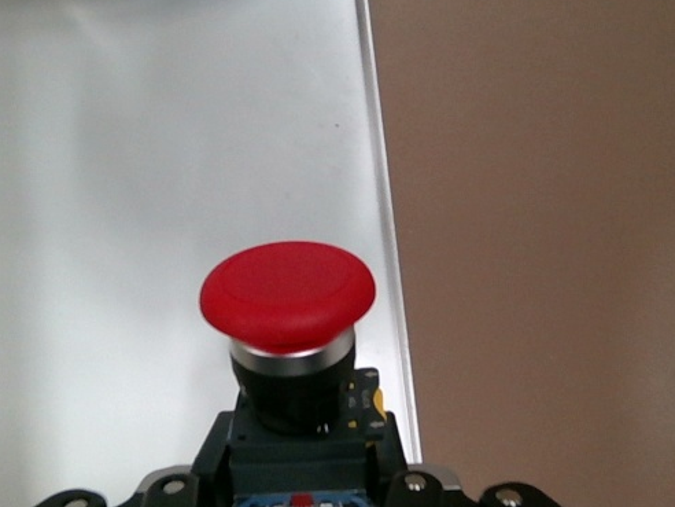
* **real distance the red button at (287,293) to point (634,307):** 35.4cm
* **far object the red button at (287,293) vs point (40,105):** point (40,105)
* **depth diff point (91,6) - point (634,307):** -18.3cm
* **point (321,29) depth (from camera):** 20.8cm
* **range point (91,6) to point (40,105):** 4.3cm
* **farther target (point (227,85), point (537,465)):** point (537,465)
